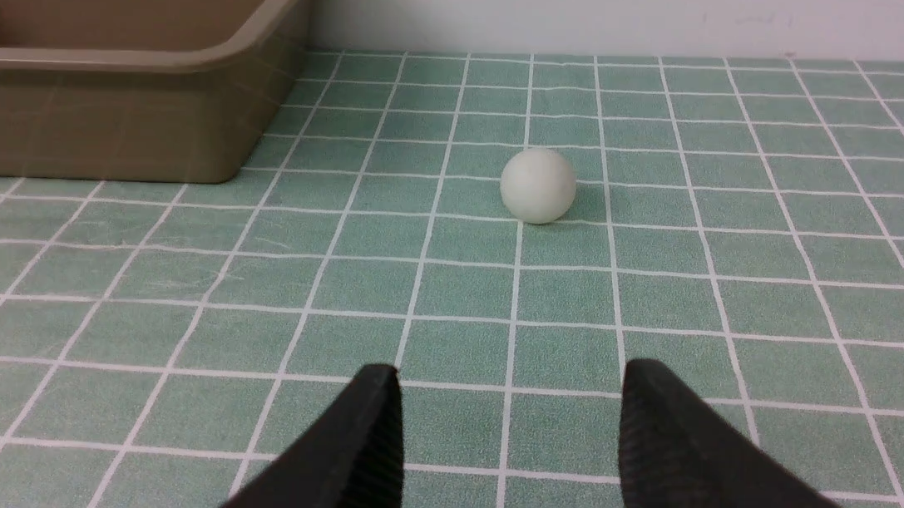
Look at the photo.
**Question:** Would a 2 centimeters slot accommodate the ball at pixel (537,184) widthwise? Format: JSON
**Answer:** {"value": false}

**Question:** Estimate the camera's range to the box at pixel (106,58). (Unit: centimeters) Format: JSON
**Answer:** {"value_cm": 36.5}

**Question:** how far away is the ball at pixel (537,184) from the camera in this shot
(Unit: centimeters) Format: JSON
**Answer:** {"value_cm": 38.9}

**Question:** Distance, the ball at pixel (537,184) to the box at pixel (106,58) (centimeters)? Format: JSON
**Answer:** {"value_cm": 21.9}

